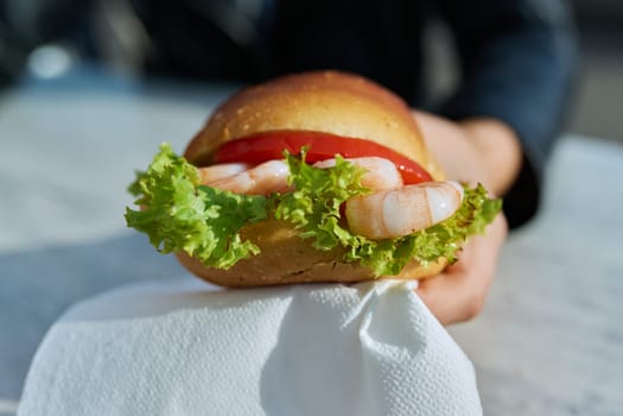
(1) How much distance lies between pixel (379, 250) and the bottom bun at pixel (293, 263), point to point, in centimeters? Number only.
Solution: 3.6
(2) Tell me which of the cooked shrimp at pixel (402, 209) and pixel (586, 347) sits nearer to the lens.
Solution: cooked shrimp at pixel (402, 209)
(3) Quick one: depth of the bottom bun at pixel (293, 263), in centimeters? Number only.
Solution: 42.0
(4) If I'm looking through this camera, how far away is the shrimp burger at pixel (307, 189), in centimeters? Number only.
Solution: 39.5
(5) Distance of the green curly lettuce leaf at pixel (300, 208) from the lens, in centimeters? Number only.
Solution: 39.4
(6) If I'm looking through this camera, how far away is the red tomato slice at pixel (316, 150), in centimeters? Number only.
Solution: 41.7
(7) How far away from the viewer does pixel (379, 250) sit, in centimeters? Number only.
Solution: 40.3
